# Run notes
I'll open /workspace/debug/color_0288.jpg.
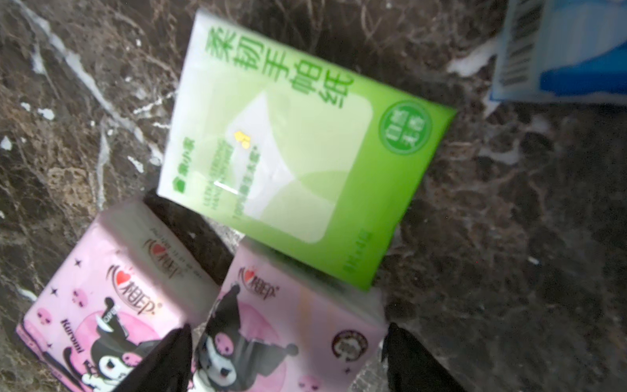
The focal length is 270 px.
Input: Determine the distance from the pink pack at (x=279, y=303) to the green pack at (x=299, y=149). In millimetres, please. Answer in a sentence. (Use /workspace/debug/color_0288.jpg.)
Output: A string stretched from the pink pack at (x=279, y=303) to the green pack at (x=299, y=149) would measure 45 mm.
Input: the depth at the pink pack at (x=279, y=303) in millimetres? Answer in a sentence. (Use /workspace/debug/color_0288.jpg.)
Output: The z-distance from the camera to the pink pack at (x=279, y=303) is 84 mm.
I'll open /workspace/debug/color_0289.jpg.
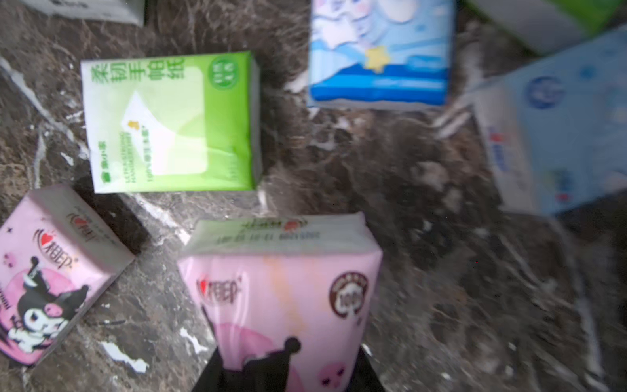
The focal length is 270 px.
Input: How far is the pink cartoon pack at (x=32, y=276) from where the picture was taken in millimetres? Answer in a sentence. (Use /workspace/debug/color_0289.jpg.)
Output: Measured from the camera, the pink cartoon pack at (x=32, y=276) is 111 mm away.
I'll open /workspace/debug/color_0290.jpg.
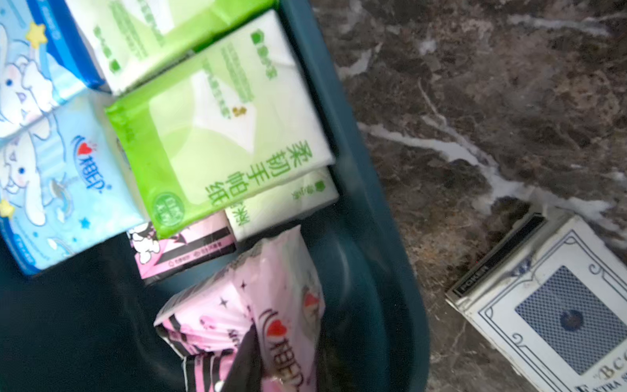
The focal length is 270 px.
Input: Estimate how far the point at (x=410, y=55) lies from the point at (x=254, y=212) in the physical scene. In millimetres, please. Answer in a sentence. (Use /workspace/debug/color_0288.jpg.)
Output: The estimated distance from the point at (x=410, y=55) to the point at (x=254, y=212) is 70 mm.
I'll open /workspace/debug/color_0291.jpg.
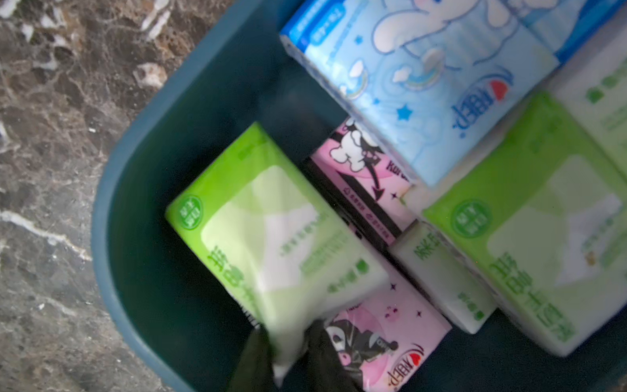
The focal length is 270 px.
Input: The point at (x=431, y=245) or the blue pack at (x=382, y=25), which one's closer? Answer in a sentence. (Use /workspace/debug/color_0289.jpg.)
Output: Between the blue pack at (x=382, y=25) and the point at (x=431, y=245), the lens is nearest to the blue pack at (x=382, y=25).
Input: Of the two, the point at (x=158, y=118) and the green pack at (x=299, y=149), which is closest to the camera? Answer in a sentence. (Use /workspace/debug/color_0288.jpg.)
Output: Of the point at (x=158, y=118) and the green pack at (x=299, y=149), the one in front from the camera's view is the green pack at (x=299, y=149).
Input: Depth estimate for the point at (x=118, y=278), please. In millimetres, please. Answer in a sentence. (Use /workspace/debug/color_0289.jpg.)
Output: Along the camera's viewing axis, the point at (x=118, y=278) is 142 mm out.
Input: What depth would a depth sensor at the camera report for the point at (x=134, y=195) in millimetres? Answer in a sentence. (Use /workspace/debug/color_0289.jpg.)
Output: In camera coordinates, the point at (x=134, y=195) has a depth of 135 mm.
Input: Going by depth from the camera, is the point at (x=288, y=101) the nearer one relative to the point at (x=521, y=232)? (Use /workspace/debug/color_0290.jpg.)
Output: Yes
